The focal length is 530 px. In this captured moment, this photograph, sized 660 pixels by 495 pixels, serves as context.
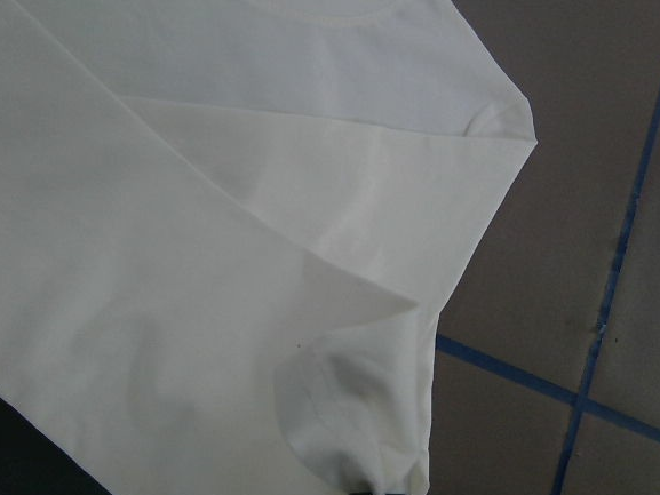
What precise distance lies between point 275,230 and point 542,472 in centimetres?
26.8

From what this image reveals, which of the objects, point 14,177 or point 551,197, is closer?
point 14,177

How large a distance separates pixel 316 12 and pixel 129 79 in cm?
12.0

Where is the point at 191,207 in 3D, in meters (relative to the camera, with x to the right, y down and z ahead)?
(-0.072, -0.021, 0.280)

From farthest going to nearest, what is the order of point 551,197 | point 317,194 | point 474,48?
point 551,197, point 474,48, point 317,194

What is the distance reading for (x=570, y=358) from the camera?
0.400 meters

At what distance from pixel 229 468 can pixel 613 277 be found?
32.8 centimetres

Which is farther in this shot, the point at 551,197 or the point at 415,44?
the point at 551,197

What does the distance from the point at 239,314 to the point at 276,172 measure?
0.269 feet

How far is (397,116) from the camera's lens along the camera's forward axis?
343mm

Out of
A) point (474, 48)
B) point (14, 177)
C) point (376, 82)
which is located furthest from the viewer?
point (474, 48)

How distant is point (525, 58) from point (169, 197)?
0.920 feet

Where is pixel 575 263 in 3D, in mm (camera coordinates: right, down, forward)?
(189, 12, 406)

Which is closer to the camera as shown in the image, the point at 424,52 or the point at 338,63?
the point at 338,63

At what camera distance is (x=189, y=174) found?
11.03 inches

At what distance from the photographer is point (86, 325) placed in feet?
0.845

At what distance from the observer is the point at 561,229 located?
401 mm

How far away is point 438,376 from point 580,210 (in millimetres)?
179

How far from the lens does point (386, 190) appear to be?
33.7cm

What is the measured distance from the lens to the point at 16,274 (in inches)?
9.71

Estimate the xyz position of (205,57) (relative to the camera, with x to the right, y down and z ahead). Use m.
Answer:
(-0.068, -0.104, 0.291)

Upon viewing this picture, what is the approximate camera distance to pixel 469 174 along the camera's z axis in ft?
1.199

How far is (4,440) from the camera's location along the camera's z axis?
0.799 feet
